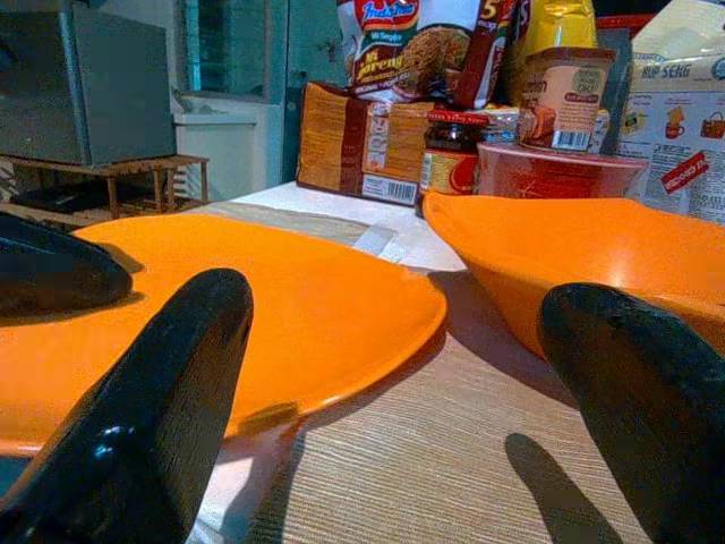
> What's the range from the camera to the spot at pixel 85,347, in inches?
7.0 inches
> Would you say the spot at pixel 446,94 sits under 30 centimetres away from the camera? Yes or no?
no
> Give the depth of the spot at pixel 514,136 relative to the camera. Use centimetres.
45.0 centimetres
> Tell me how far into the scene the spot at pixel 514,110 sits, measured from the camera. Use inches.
18.6 inches
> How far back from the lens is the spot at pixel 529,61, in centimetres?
40.5 centimetres
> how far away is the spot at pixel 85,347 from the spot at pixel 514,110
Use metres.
0.441 metres
